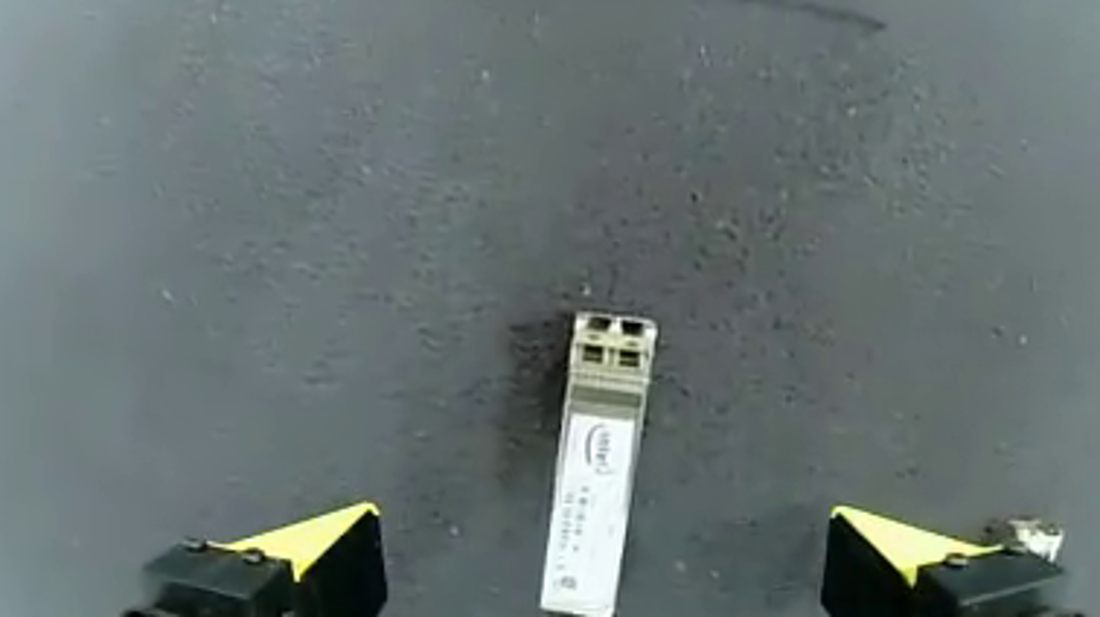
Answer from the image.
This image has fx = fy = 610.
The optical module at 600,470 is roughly 1.4 cm across.
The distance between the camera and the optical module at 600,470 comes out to 10.6 cm.
